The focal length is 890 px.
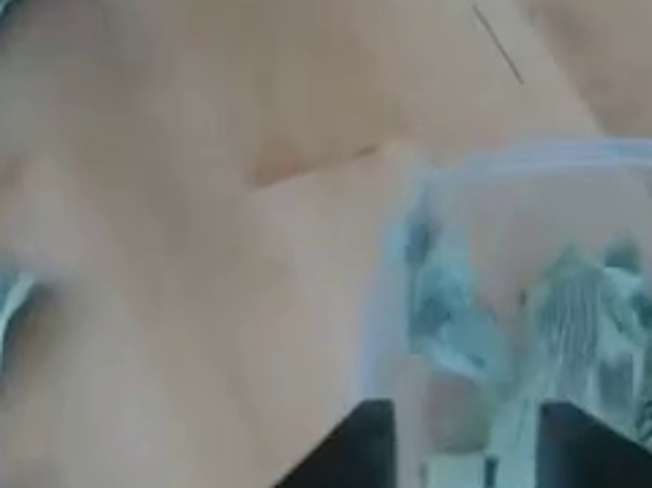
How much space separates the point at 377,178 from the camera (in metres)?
0.22

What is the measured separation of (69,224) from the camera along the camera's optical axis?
8.67 inches

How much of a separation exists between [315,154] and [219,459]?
8.1 cm

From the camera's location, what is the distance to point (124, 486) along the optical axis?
18.7cm

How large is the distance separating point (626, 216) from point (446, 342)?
5.9 cm

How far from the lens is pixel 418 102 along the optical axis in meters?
0.23

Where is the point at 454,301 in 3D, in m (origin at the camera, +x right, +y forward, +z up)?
(0.029, 0.198, -0.013)

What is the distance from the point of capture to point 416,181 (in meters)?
0.22

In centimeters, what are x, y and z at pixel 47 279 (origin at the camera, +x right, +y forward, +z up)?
(-6.5, 21.3, -0.9)

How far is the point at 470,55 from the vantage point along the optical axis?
0.24m

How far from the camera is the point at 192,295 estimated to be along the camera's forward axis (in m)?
0.21

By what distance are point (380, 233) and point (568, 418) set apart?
0.390 ft

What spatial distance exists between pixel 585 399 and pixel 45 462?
11.5cm

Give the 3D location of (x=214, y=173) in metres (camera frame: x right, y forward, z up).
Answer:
(-0.027, 0.226, 0.018)

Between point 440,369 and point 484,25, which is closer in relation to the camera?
point 440,369

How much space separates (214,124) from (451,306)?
0.08 metres

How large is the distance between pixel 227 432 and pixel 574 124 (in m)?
0.12

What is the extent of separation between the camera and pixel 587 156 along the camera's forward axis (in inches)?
8.74

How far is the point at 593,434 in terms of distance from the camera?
0.09 m
